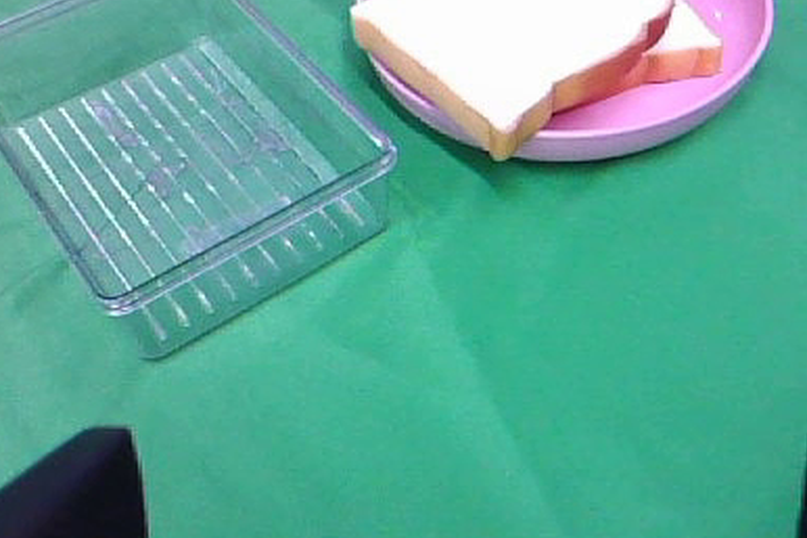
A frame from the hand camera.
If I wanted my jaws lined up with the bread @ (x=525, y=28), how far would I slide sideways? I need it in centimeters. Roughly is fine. 3 right
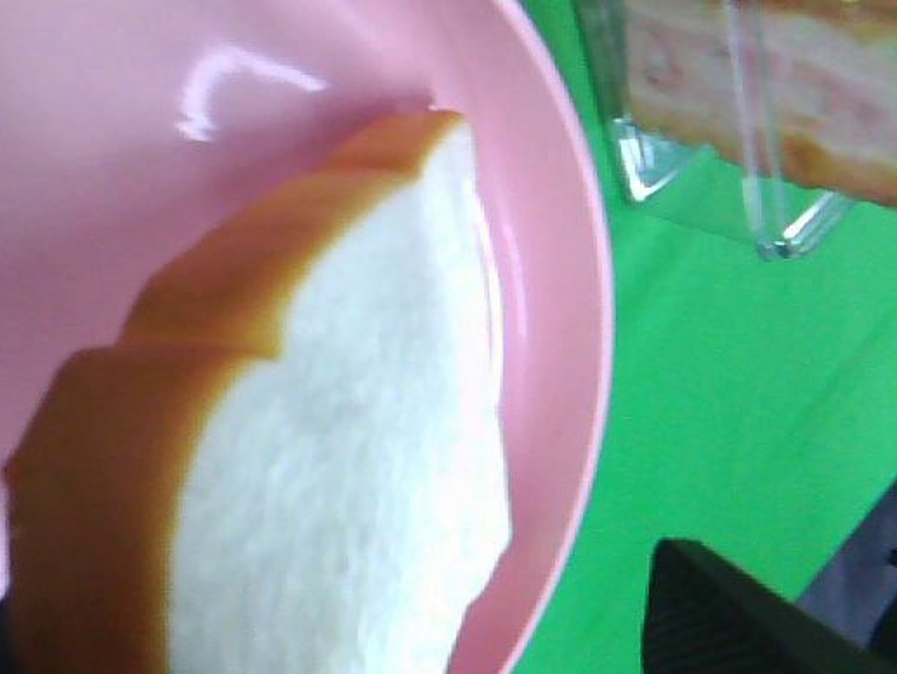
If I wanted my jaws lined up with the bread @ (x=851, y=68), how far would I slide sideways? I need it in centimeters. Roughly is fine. 10 right
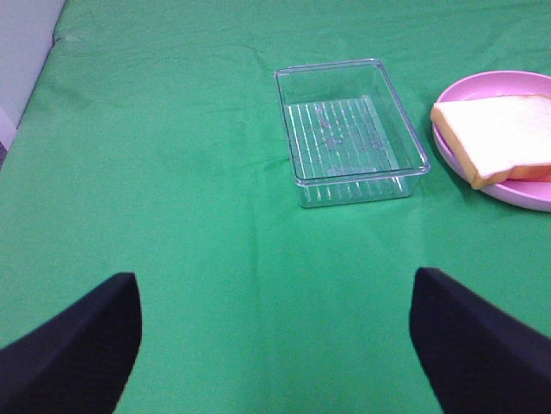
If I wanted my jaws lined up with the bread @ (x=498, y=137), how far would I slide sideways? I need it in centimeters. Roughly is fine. 24 right
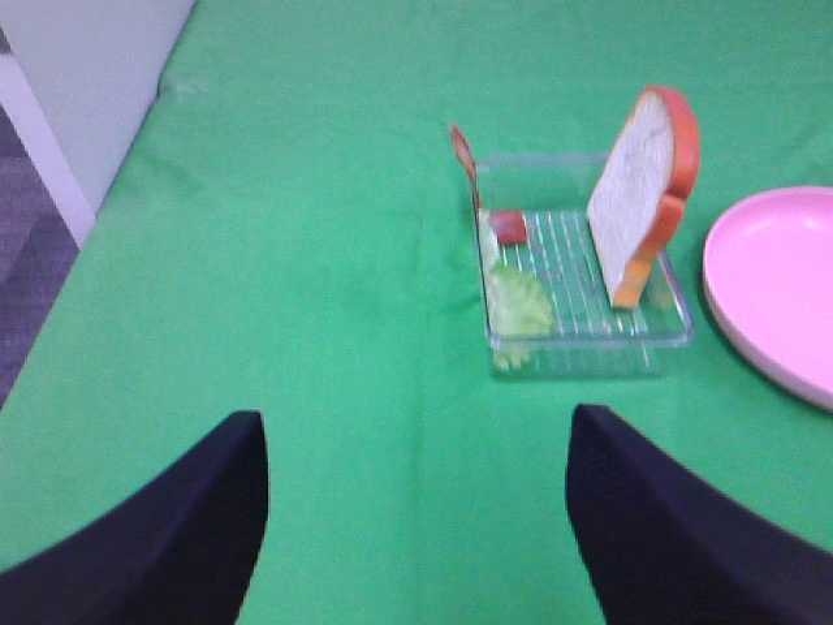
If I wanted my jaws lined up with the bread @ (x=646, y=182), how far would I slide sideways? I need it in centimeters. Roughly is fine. 16 right
